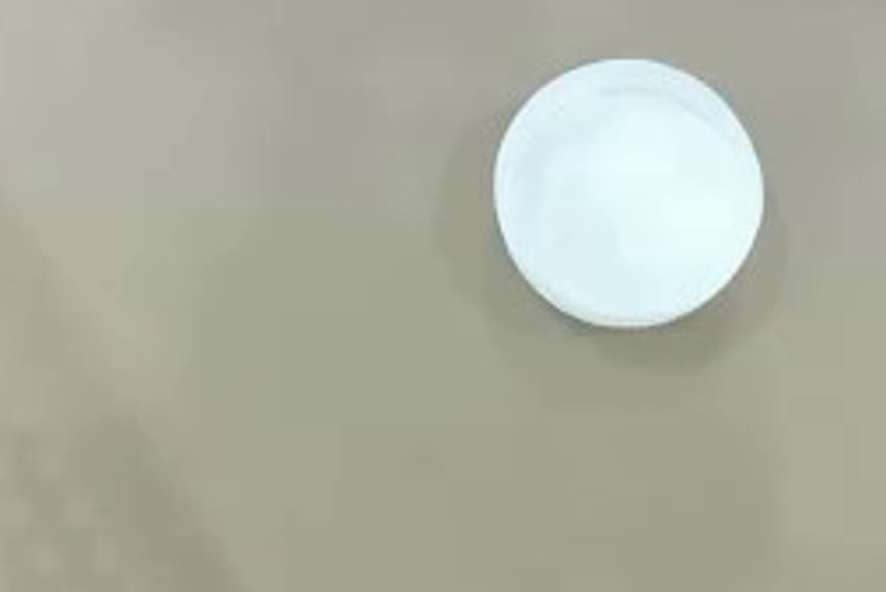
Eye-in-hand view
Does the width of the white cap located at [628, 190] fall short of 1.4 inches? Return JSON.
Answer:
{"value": false}
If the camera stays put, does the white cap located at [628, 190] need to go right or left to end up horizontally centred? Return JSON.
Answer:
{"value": "left"}
